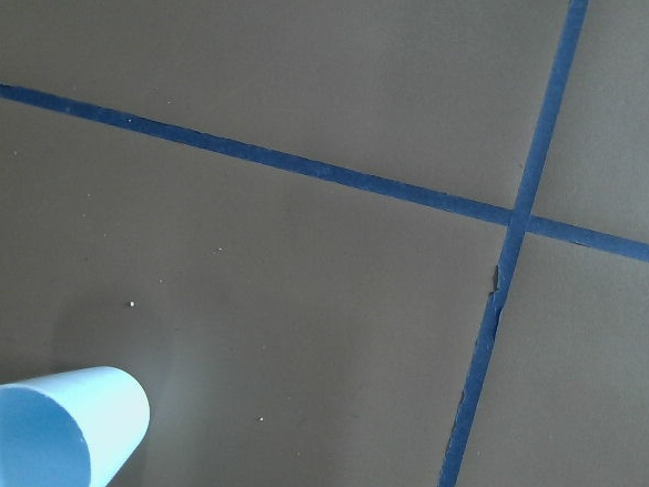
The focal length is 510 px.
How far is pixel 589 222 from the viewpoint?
0.962ft

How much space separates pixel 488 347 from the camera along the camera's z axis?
0.980 feet

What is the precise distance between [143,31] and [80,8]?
44 mm

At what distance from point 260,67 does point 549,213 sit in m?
0.19

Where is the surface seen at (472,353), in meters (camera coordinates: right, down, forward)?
(0.087, 0.065, 0.300)

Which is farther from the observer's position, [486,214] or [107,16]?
[107,16]

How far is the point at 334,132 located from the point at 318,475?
207 mm

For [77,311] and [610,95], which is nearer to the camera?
[610,95]

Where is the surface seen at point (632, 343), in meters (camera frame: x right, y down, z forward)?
(0.178, 0.058, 0.291)

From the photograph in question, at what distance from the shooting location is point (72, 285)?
32.4 cm

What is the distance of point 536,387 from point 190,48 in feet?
0.95

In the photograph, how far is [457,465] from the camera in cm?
30.0

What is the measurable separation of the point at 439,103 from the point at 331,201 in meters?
0.09

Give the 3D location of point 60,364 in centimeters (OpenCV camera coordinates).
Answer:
(-16.6, 7.6, 32.5)

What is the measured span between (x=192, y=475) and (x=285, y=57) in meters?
0.26

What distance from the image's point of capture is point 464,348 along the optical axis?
30.0 cm

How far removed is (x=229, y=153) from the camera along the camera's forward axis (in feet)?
1.03

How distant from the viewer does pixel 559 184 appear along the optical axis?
0.968 ft

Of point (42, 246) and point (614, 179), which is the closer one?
point (614, 179)

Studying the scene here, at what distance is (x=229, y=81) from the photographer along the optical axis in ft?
1.03

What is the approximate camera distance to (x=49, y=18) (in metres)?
0.33
